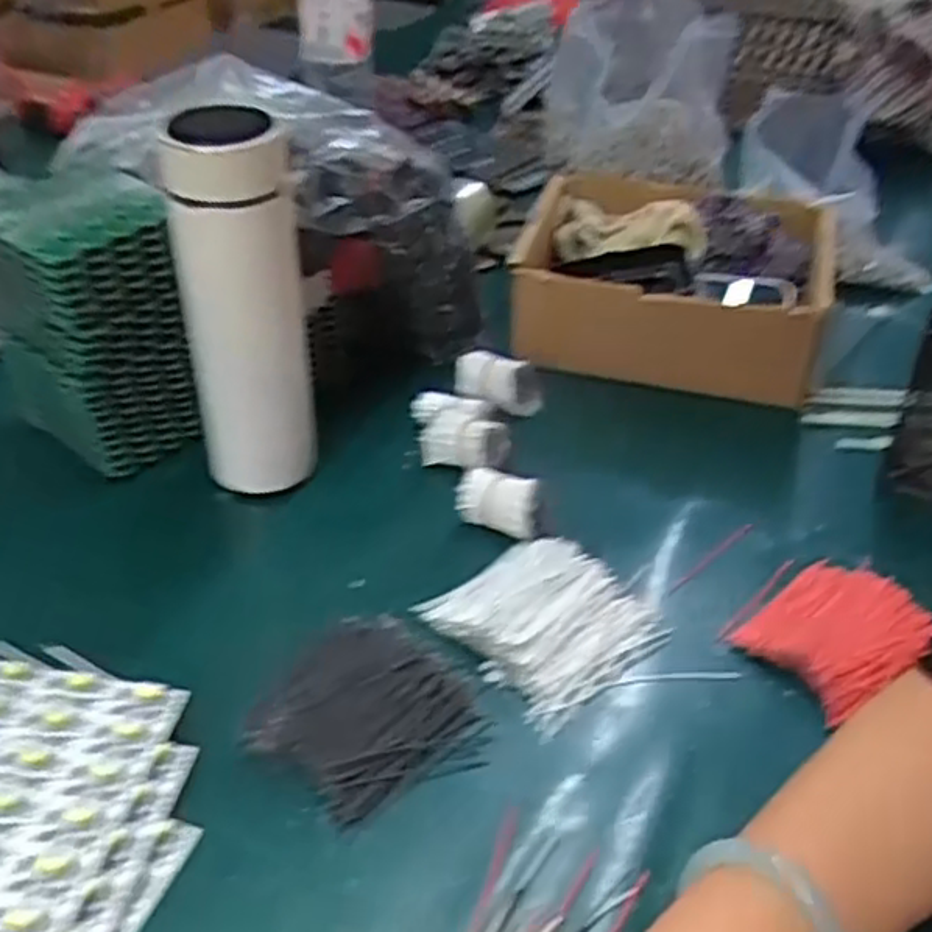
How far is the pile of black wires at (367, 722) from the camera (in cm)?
47.1
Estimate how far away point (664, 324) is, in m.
0.685
